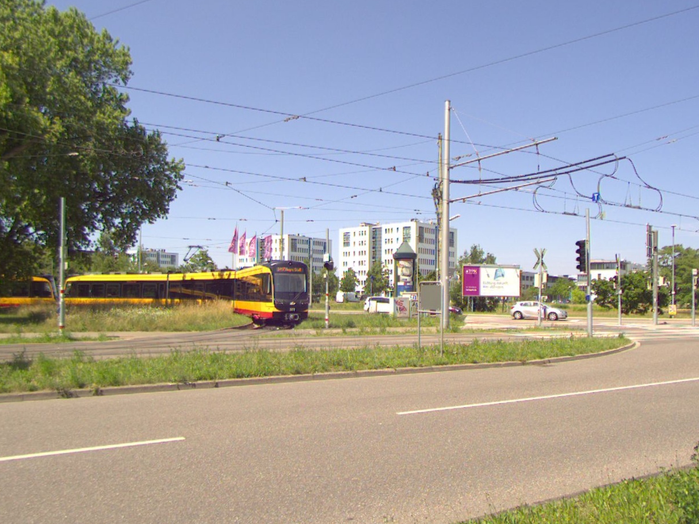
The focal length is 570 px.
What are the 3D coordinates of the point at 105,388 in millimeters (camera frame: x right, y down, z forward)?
(-3947, 1965, 8931)

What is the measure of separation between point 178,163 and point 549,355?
31356mm

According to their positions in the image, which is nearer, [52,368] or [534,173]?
[52,368]

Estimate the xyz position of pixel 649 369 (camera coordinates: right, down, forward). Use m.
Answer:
(6.38, 2.21, 12.22)

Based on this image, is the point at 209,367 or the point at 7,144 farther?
the point at 7,144

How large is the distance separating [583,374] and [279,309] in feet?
70.3

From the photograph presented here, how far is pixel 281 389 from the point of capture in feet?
29.7

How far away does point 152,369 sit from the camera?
986cm

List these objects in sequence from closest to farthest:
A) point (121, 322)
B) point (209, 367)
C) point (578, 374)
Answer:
point (209, 367), point (578, 374), point (121, 322)

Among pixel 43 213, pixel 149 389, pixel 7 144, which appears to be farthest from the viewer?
pixel 43 213

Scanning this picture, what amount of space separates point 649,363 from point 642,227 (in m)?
29.2

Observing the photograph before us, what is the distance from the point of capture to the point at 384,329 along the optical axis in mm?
23237

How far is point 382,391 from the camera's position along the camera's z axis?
358 inches

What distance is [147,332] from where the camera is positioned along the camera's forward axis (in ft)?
65.2

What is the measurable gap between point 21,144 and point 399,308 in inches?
847

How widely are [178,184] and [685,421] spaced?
1498 inches

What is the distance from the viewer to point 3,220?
35.4 m

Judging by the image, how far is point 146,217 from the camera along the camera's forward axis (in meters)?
37.2

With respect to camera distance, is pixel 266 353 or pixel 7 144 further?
pixel 7 144

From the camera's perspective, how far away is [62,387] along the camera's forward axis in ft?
28.3

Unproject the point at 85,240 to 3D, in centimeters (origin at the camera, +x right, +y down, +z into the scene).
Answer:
(-1872, -142, 3958)

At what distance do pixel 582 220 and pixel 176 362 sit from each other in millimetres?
15586

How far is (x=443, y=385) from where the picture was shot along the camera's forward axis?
9.80 m
